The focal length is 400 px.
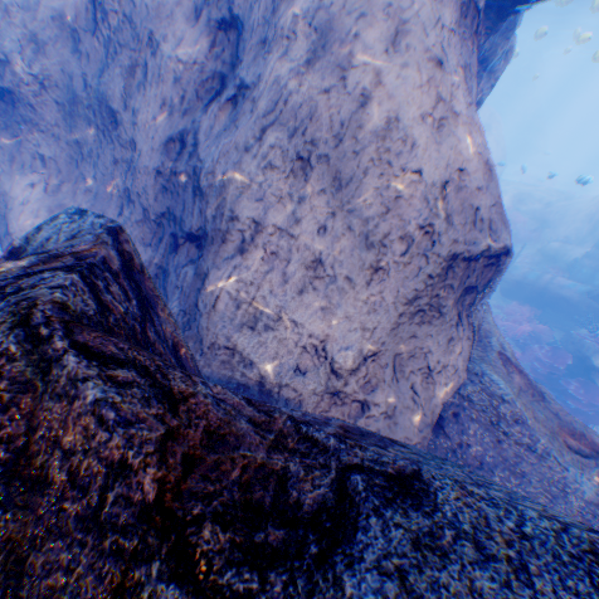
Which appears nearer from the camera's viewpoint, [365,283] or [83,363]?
[83,363]

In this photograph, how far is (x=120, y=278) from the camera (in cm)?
251

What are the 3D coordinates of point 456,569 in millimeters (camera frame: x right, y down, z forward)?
(532, 919, 1292)

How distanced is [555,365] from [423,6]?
11.8m

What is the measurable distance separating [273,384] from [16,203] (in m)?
6.31

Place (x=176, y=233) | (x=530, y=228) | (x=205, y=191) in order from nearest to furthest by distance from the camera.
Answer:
(x=205, y=191) → (x=176, y=233) → (x=530, y=228)

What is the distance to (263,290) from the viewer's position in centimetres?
452

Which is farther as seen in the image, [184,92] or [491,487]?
[184,92]

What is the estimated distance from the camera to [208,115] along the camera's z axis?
225 inches

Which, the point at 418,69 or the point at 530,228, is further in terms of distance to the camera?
the point at 530,228

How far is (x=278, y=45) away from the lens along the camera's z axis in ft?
15.7

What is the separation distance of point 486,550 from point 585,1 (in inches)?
1588

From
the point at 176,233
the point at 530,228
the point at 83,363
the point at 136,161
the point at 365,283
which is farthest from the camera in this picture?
the point at 530,228

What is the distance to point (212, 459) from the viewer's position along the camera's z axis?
1607 millimetres

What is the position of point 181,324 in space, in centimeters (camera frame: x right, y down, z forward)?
(-150, 33, 511)

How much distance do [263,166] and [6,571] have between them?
163 inches

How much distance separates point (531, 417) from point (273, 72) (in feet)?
16.7

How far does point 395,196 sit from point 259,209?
150cm

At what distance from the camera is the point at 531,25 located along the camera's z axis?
135 feet

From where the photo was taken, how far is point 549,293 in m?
15.8

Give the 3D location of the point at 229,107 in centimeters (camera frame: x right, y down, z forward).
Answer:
(-89, -241, 537)

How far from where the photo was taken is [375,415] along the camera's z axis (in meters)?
4.66

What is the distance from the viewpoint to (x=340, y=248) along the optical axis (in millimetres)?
4530
